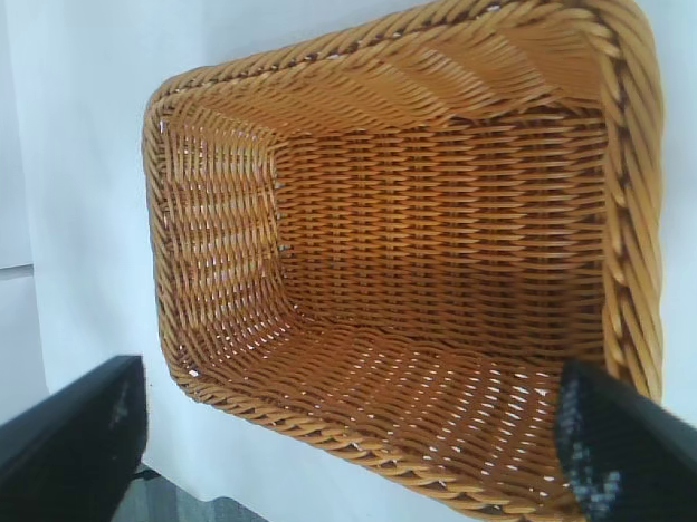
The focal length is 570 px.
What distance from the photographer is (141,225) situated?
524 mm

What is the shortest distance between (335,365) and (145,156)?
17.1cm

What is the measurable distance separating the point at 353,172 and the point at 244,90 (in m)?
0.084

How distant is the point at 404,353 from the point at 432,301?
0.033m

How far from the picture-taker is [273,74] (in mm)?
267

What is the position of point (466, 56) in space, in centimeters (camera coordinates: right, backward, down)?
(4.6, -22.1, -8.0)

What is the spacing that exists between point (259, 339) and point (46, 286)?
415 millimetres

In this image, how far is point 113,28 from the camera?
50.8 cm

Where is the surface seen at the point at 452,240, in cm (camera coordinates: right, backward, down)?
(5.5, -30.2, -1.1)

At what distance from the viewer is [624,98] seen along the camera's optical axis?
16.0cm

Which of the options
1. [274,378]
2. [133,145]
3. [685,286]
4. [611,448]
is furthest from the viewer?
[133,145]

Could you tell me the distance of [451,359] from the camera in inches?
12.05

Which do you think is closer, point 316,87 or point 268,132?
point 316,87

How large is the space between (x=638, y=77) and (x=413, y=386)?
0.601ft

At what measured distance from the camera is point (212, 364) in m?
0.364

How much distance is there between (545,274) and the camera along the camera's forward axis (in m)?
0.273

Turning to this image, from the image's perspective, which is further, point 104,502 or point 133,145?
point 133,145

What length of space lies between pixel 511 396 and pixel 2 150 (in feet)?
2.151

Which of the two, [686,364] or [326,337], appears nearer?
[686,364]

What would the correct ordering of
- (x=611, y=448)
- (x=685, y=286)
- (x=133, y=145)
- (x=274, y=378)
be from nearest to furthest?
(x=611, y=448) → (x=685, y=286) → (x=274, y=378) → (x=133, y=145)

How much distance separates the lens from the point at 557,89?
9.72 inches

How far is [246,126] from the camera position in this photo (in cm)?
36.3

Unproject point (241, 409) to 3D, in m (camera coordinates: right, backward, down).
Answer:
(-0.059, -0.323, 0.083)
